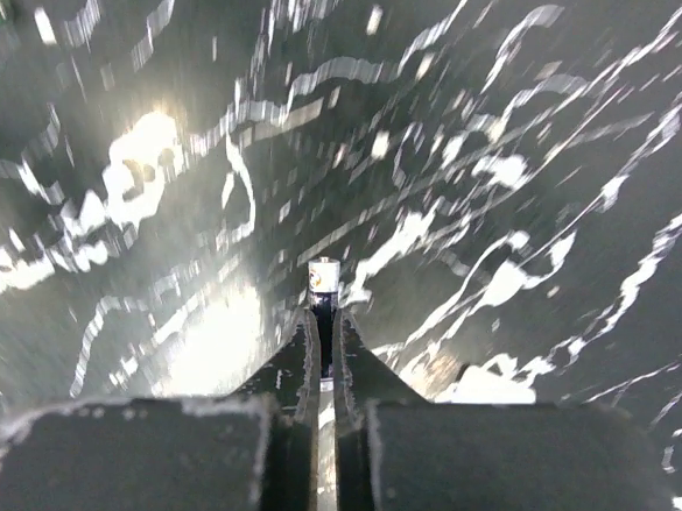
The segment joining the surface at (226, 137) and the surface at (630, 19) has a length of 0.17 m.
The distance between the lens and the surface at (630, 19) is 0.19 m.
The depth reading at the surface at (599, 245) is 0.20 m.
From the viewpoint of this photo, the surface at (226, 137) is 0.18 m away.
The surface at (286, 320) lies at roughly 0.19 m from the camera.
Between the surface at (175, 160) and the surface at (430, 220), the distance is 0.11 m.
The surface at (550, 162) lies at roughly 0.20 m from the camera.
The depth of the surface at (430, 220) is 0.19 m.
